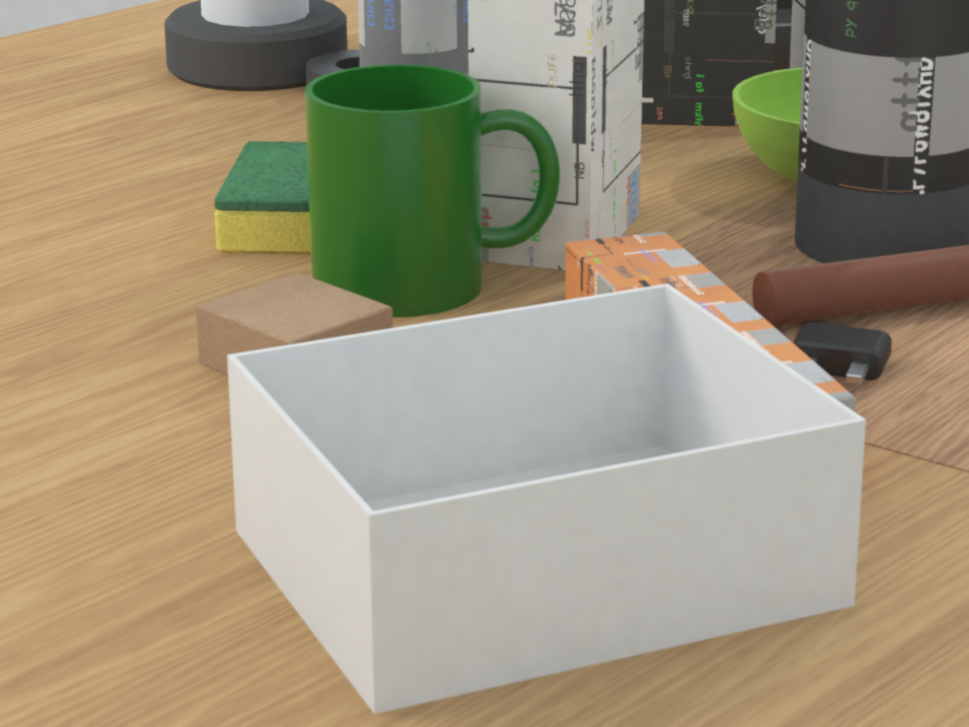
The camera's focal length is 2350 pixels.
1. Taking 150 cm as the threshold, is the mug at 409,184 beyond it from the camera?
No.
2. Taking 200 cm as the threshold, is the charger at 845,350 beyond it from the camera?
No.
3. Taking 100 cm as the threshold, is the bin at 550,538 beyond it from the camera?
No.
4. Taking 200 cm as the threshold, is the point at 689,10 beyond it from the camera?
No.
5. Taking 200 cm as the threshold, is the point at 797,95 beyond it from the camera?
No.
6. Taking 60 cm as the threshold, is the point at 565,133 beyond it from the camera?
Yes.
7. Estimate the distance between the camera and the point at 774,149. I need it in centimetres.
The camera is separated from the point at 774,149 by 120.7 cm.
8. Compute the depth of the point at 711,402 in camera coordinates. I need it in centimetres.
Measured from the camera, the point at 711,402 is 88.3 cm away.
